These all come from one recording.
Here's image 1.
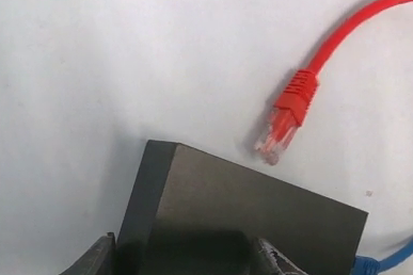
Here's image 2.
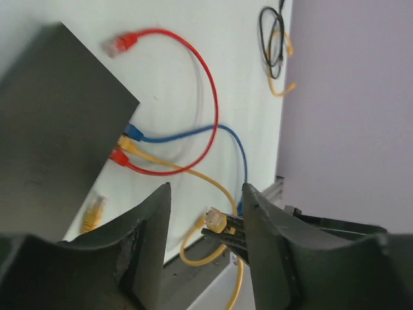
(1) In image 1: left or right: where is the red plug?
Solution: Right.
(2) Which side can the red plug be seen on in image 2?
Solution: Left.
